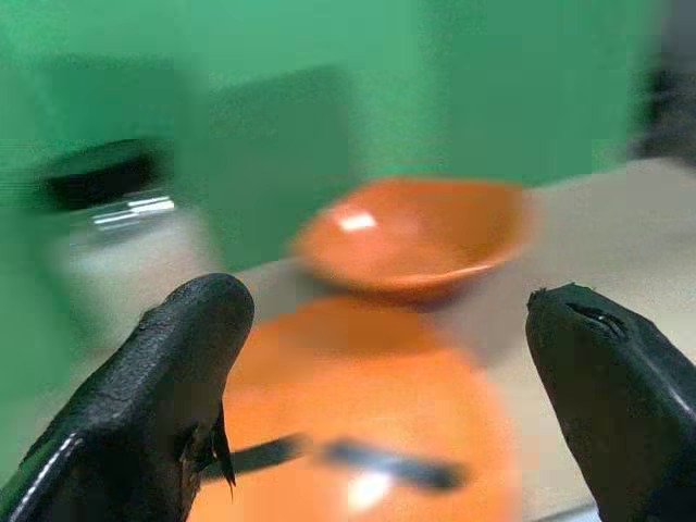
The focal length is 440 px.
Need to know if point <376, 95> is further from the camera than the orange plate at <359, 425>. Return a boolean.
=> True
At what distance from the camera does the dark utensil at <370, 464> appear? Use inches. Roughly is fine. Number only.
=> 10
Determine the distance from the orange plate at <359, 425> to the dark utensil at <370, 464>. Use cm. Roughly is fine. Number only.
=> 3
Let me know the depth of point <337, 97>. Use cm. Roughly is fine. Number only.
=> 43
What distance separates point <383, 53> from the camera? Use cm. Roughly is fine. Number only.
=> 42
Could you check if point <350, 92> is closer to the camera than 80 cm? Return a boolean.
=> True
